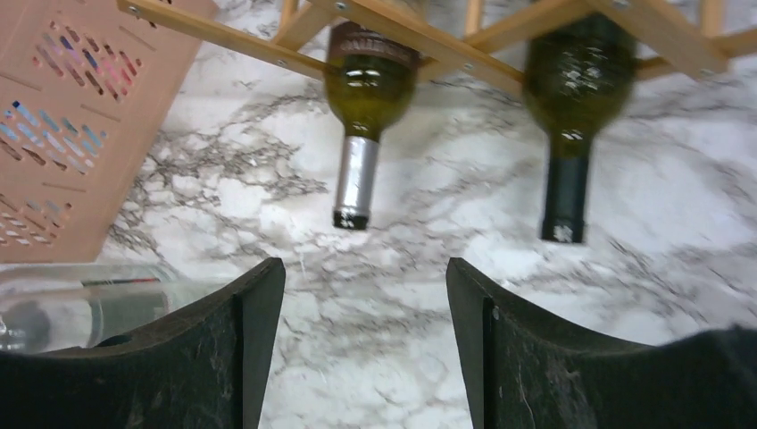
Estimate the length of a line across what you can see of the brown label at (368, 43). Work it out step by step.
Actual size: about 6.2 cm
Endpoints: (330, 38), (414, 50)
Apparent size = sqrt((414 - 330)^2 + (50 - 38)^2) = 85 px
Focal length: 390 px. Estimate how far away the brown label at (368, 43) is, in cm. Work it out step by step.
Distance from the camera = focal length * actual size / apparent size = 390 * 6.2 / 85 = 28.4 cm
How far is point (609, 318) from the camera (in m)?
0.322
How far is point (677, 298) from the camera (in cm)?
31.2
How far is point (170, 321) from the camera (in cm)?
8.8
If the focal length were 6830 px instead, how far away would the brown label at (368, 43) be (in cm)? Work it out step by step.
Distance from the camera = focal length * actual size / apparent size = 6830 * 6.2 / 85 = 498.2 cm
